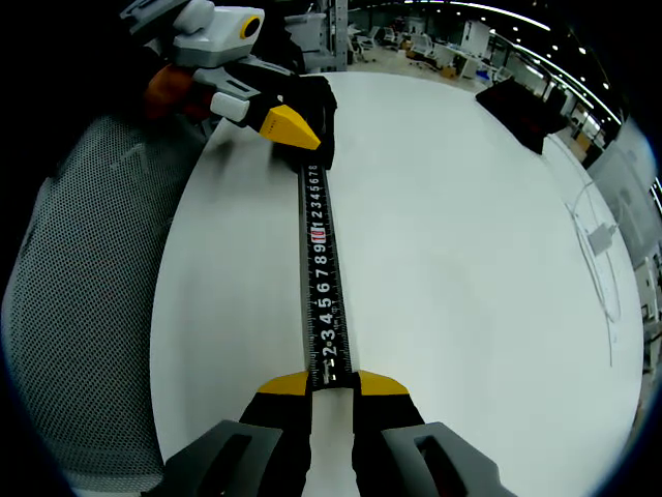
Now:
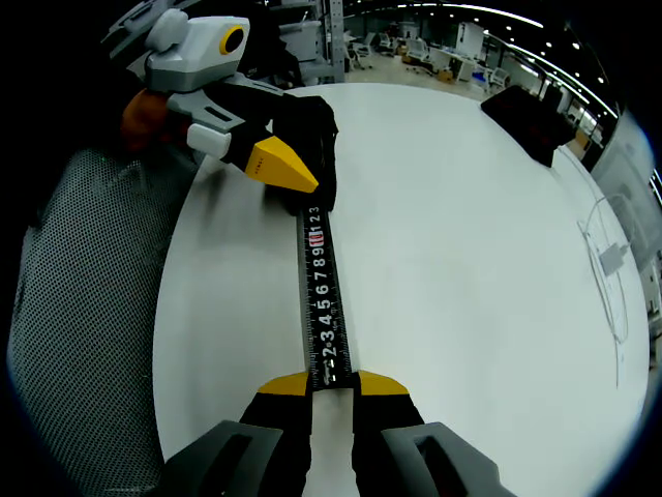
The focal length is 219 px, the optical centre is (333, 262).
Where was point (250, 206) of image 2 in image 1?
[257, 168]
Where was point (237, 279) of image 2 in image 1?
[242, 226]
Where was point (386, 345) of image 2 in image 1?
[376, 282]
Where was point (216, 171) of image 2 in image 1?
[224, 142]
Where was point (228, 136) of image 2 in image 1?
[247, 102]
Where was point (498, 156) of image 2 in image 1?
[487, 140]
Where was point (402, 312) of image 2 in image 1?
[391, 255]
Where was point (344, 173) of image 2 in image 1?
[343, 144]
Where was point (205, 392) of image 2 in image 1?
[201, 331]
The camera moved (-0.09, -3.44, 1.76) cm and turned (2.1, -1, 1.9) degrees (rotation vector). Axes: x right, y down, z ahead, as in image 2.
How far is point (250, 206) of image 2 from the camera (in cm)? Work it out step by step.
In image 1: (257, 168)
Lens distortion: too large to triangulate
Depth by eye ≈ 19.0 cm
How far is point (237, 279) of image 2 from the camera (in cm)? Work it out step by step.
In image 1: (242, 226)
Lens distortion: too large to triangulate
Depth by eye ≈ 15.8 cm
